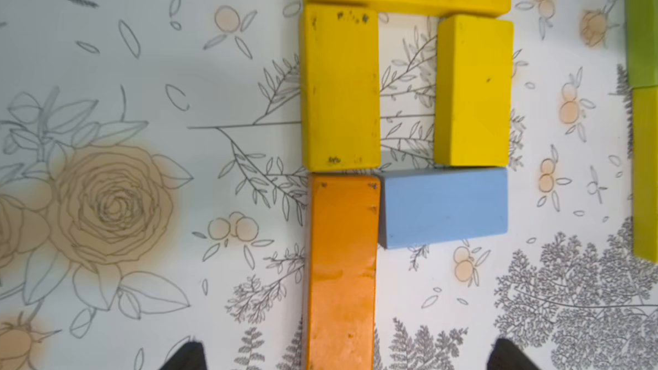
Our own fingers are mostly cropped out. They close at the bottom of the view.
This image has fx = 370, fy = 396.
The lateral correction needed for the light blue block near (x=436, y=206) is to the right.
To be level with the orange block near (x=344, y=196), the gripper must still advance 6 cm.
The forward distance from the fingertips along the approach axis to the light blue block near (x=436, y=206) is 7 cm.
